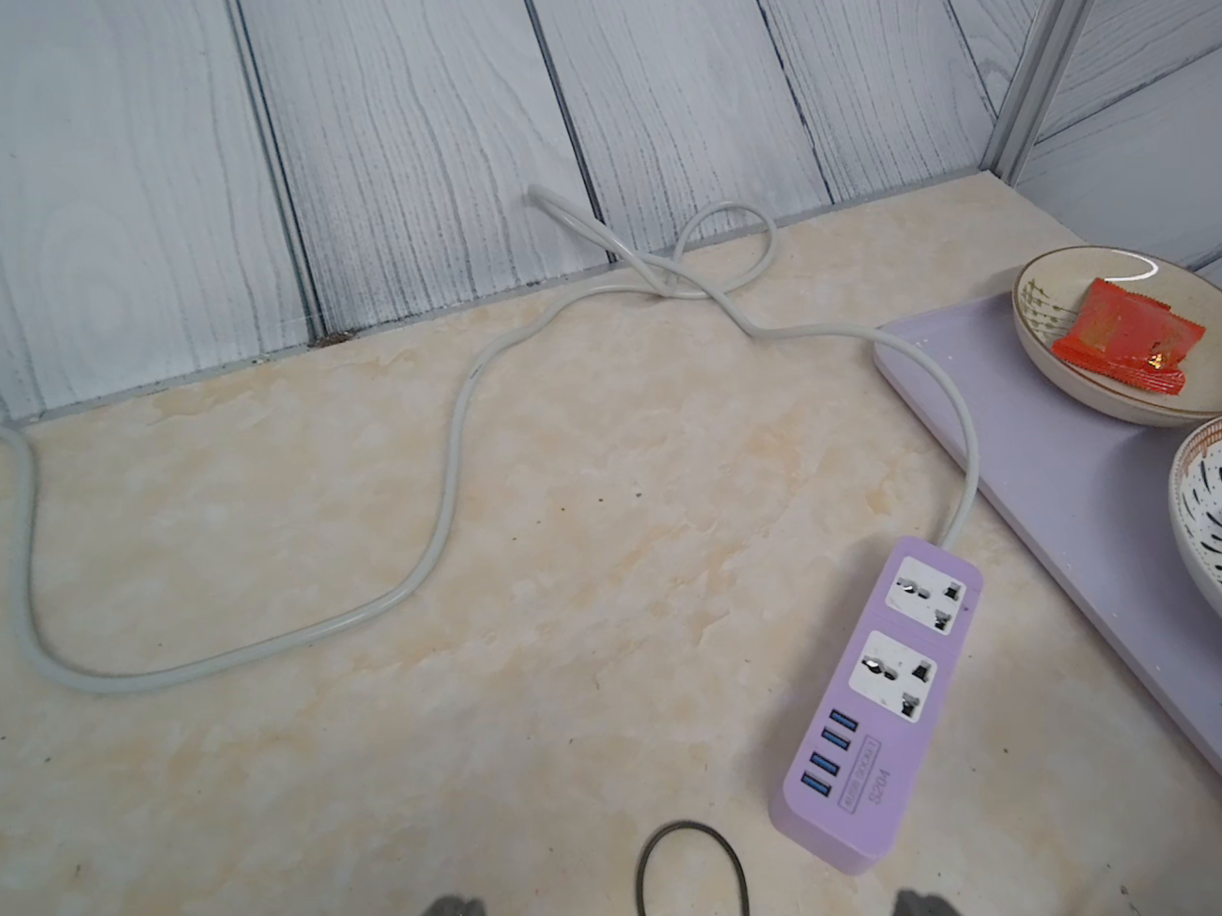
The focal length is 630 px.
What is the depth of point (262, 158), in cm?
38.1
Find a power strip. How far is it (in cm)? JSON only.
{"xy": [888, 699], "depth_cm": 27.4}
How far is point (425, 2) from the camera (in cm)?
38.3
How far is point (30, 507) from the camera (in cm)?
33.5
